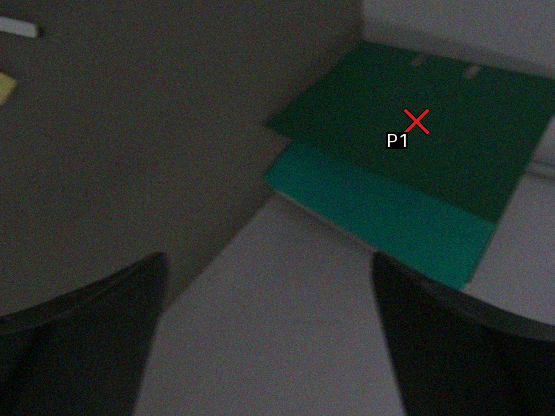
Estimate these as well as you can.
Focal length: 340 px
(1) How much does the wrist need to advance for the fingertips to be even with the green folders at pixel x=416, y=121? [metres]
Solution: 0.293
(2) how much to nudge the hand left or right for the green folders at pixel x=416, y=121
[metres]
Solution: right 0.187
